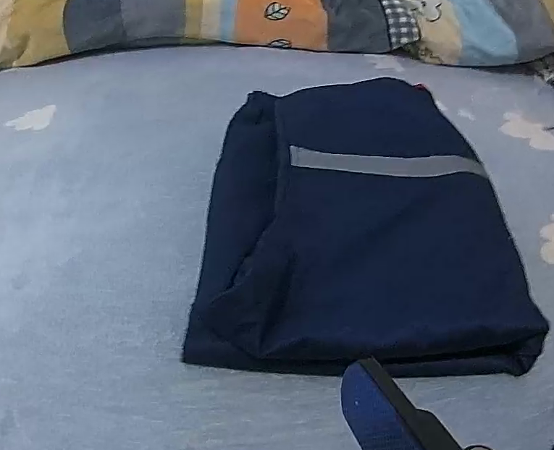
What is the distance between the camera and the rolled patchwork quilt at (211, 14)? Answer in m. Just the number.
0.698
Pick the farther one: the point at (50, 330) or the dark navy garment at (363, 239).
dark navy garment at (363, 239)
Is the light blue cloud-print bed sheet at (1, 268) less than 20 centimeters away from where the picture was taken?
No.
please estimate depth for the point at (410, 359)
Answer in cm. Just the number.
27.1
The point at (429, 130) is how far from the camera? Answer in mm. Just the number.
405
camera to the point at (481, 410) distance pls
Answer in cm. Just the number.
26.0
